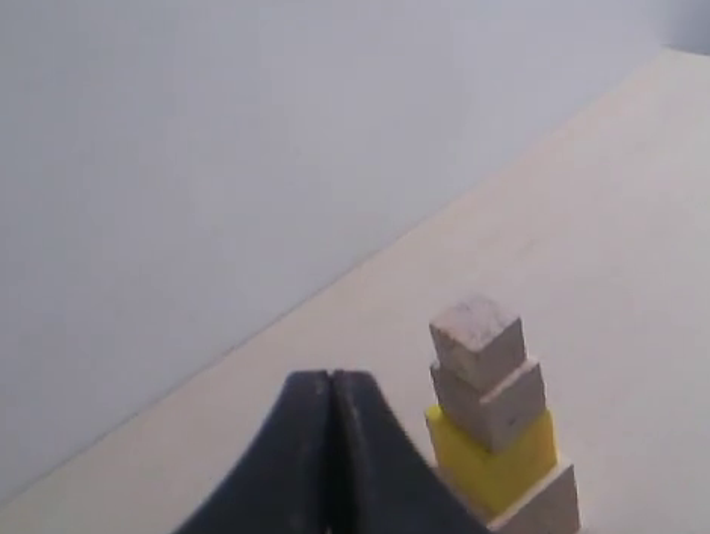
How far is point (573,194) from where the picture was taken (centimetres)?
89.0cm
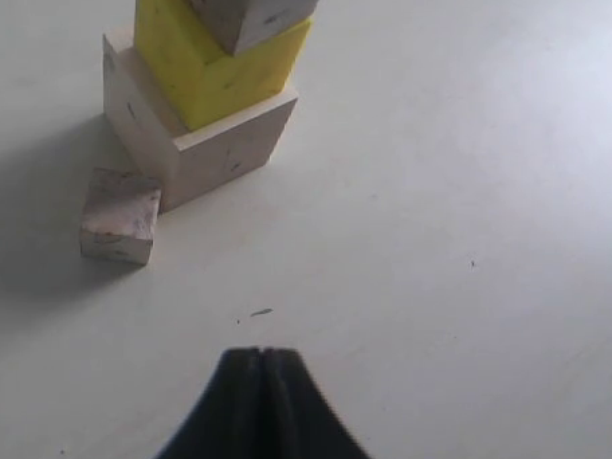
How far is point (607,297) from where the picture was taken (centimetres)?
46.8cm
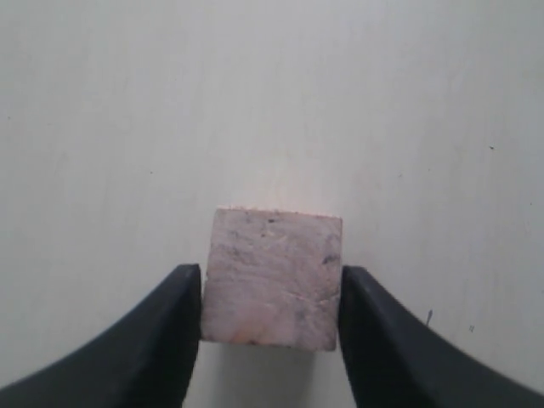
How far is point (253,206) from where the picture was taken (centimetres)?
35.9cm
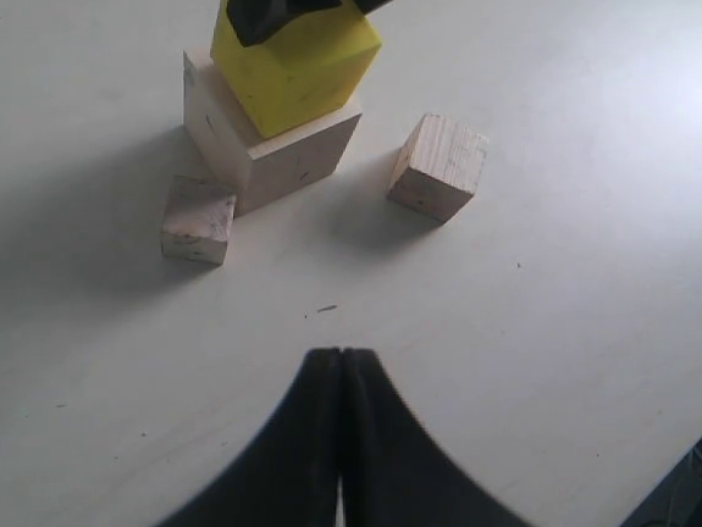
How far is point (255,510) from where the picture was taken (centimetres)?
6.7cm
